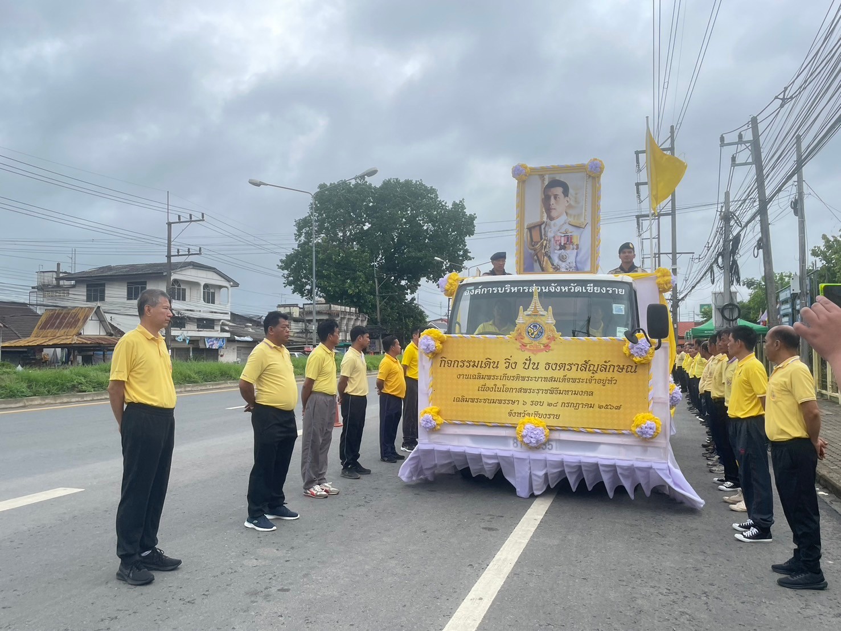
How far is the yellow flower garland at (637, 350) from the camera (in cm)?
660.5
